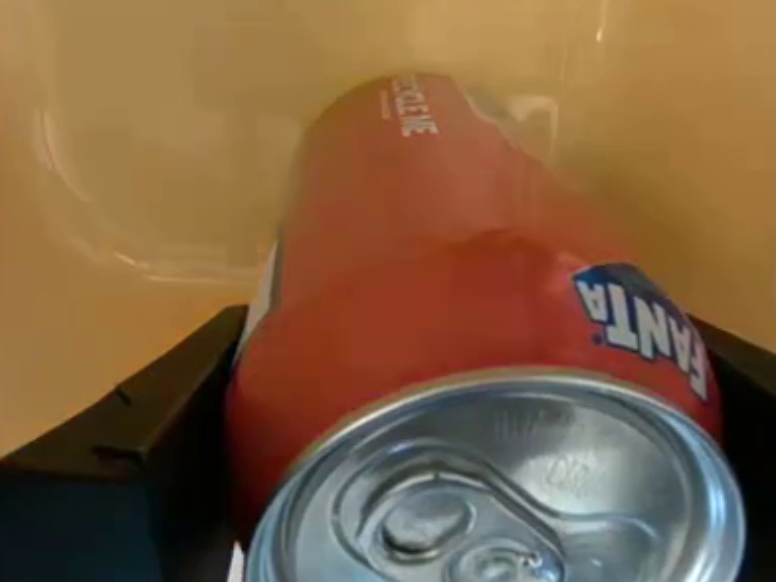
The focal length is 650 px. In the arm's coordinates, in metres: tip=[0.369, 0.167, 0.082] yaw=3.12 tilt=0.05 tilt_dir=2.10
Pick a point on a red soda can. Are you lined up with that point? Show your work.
Red soda can: pixel (476, 383)
Where the gripper would land: (479, 353)
Gap right in the image ≈ -0.007 m
Gap up in the image ≈ 0.025 m, after correcting for the viewing angle (in raw pixels, the point is below the landing spot)
Image right, in the arm's axes = (cos(yaw), sin(yaw)) = (cos(3.12), sin(3.12)) = (-1.000, 0.022)
Image up, in the arm's axes = (-sin(yaw), cos(yaw)) = (-0.022, -1.000)
Move = gap right × image right + gap up × image up = -0.007 × (-1.000, 0.022) + 0.025 × (-0.022, -1.000) = (0.006, -0.025) m
Target = tip + move = (0.369, 0.167) + (0.006, -0.025) = (0.375, 0.142) m
Distance to move = √(0.006² + (-0.025)²) = 0.026 m
Lined up (within 0.02 m)? 0.026 ≥ 0.02, so no
